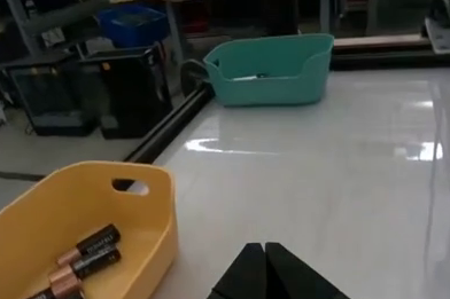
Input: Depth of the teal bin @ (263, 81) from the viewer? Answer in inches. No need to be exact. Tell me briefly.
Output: From the viewpoint of this photo, the teal bin @ (263, 81) is 17 in away.
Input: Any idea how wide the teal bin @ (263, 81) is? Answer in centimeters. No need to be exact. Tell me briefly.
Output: To fit around the teal bin @ (263, 81), the fingers should spread 14 cm.
